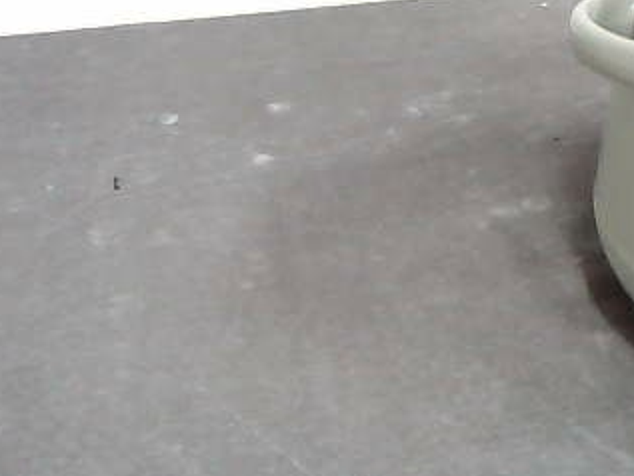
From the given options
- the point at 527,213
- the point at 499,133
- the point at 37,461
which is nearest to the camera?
the point at 37,461

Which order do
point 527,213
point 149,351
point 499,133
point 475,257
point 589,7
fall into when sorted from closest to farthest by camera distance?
point 589,7, point 149,351, point 475,257, point 527,213, point 499,133

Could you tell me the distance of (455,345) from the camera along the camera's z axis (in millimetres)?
339

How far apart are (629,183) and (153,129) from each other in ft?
1.010

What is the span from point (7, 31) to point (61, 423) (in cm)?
47.4

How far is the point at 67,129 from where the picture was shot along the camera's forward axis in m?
0.543

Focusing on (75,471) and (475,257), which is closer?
(75,471)

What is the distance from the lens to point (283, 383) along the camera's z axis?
325mm

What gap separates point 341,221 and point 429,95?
0.162 meters

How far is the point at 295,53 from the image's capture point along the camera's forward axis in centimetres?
63.8

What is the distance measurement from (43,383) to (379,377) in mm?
123

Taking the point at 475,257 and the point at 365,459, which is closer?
the point at 365,459

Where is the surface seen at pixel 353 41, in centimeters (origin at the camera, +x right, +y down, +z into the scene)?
(2.6, -13.7, 65.3)

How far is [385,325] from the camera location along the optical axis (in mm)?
353

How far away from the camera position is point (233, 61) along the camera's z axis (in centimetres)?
63.3

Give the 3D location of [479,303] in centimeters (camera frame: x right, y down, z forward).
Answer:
(6.5, 2.6, 36.2)

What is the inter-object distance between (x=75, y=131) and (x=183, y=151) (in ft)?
0.251

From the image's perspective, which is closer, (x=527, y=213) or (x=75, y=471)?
(x=75, y=471)

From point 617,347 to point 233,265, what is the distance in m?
0.165

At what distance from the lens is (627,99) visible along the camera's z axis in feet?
1.002

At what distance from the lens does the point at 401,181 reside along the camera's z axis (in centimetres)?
46.0

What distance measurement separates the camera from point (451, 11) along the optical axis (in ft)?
2.301

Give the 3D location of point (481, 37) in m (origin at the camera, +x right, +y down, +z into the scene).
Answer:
(0.114, -0.139, 0.646)
